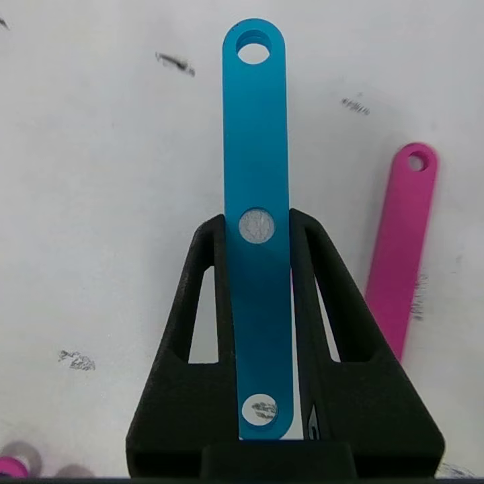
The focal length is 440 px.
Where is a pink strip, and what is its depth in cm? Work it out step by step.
Pixel: (394, 273)
Opposite edges: (375, 244), (422, 253)
Size in the image = √((422 − 375)² + (253 − 244)²) = 48 px
Physical size ≈ 1.9 cm
Distance = focal length × physical size / size in the image = 440 × 1.9 / 48 = 17.4 cm
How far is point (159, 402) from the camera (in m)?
0.082
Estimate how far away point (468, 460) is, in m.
0.174
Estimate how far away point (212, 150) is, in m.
0.194
